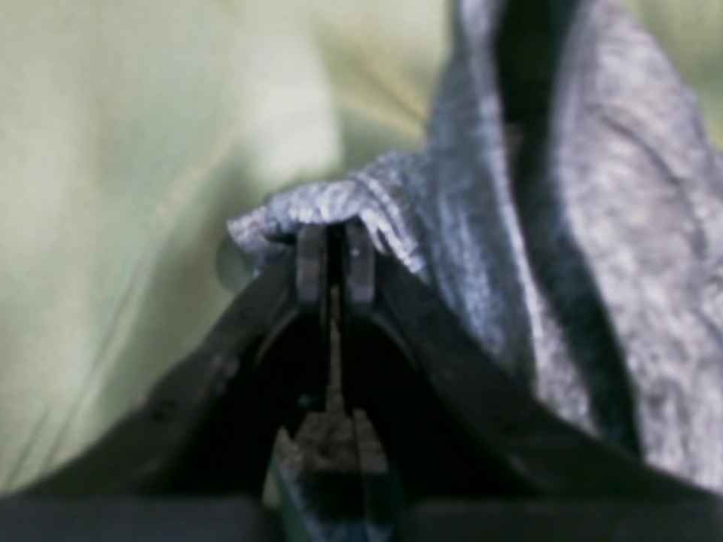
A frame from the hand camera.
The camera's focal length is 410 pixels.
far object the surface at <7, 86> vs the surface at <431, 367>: The surface at <7, 86>.
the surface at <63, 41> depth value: 10.4cm.
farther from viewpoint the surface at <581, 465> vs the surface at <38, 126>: The surface at <38, 126>.
